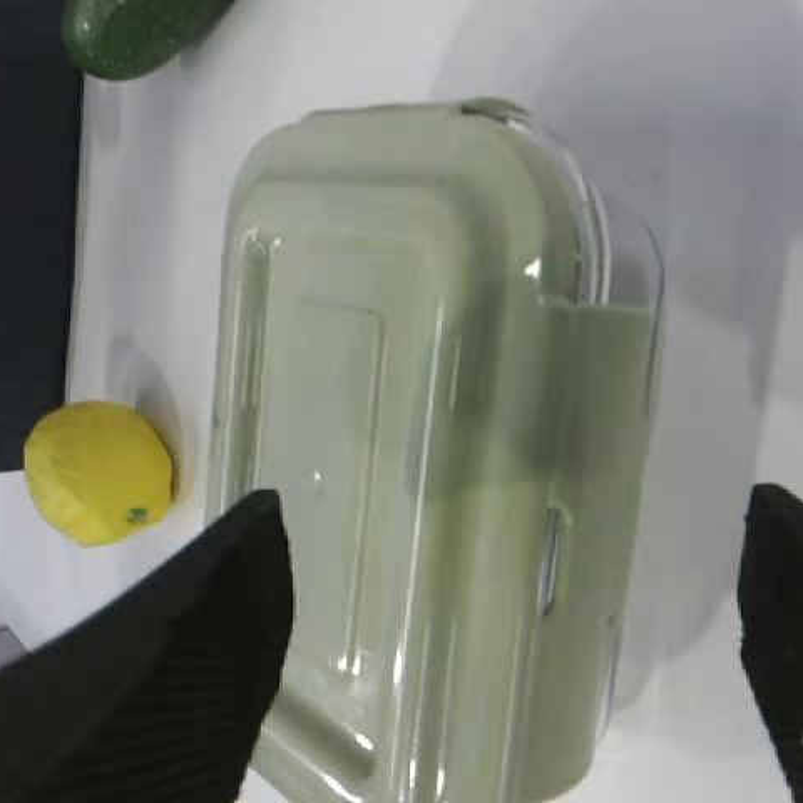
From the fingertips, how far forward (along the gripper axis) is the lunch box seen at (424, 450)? 2.1 centimeters.
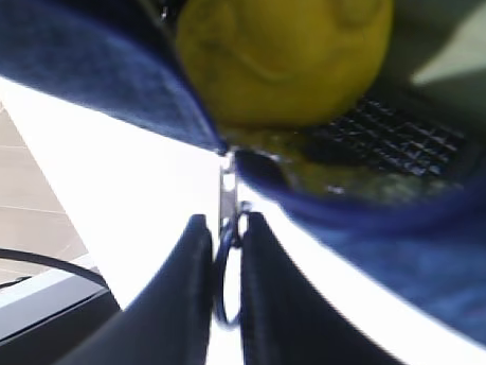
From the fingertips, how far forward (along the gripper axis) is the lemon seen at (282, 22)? 2.5 centimeters.
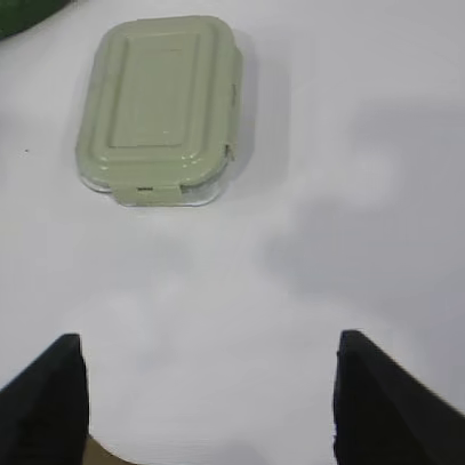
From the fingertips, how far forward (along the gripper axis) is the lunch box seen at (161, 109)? 27.8 centimeters.
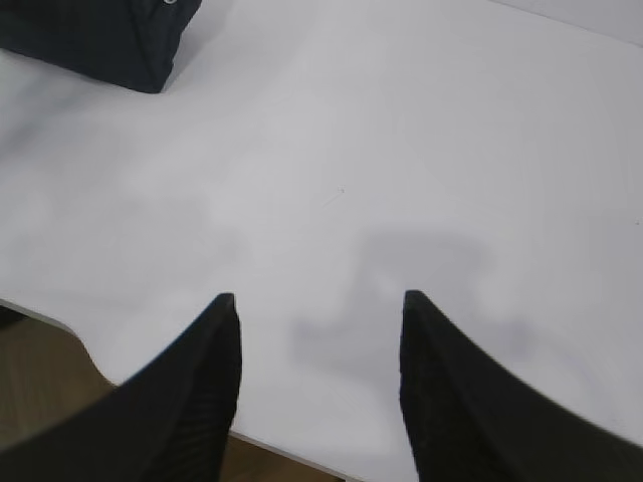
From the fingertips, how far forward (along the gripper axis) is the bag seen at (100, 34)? 35.0 centimeters.
